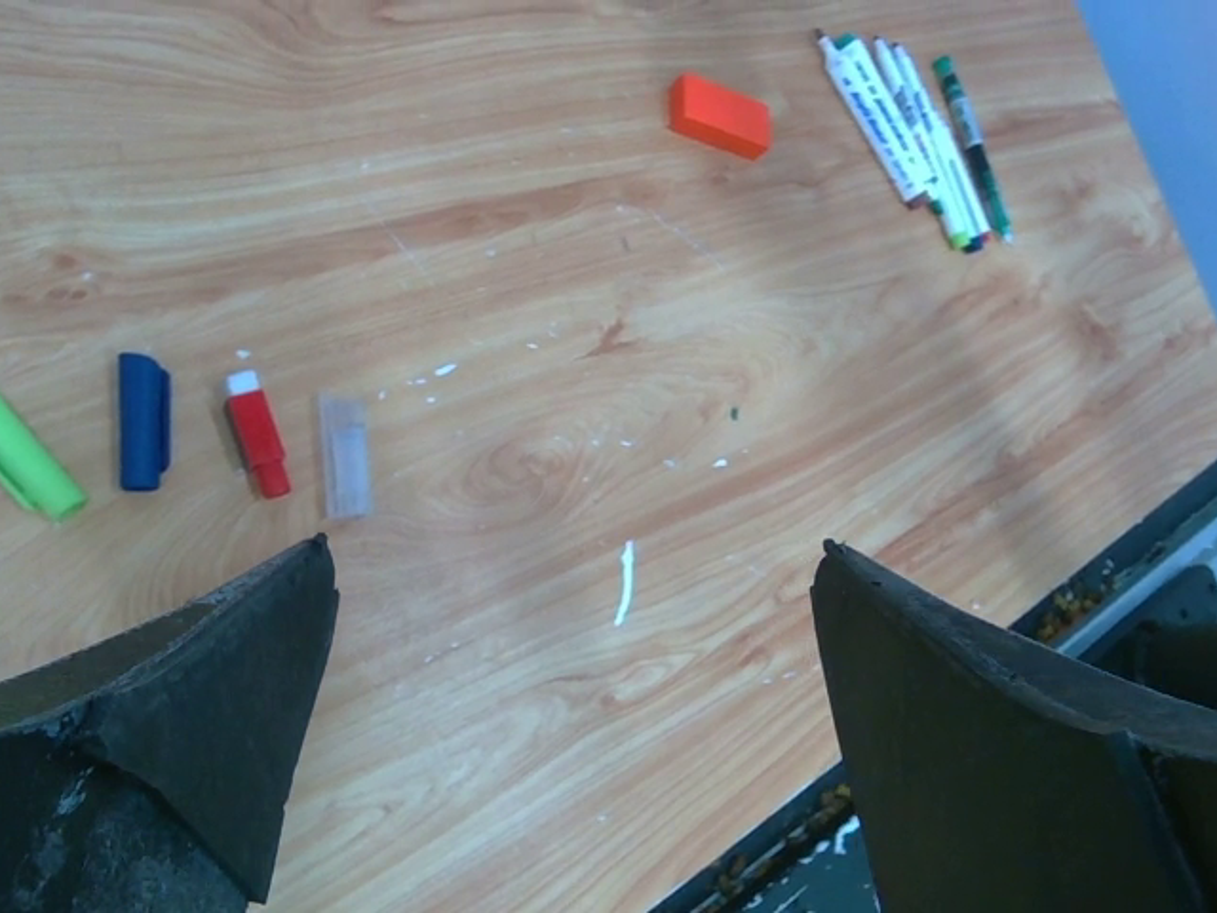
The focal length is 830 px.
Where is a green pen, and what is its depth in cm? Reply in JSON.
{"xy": [957, 99], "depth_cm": 48.9}
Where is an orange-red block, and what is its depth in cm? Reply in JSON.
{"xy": [717, 115], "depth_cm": 38.3}
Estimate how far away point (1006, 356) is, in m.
0.467
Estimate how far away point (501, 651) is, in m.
0.292
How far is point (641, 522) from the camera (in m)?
0.331
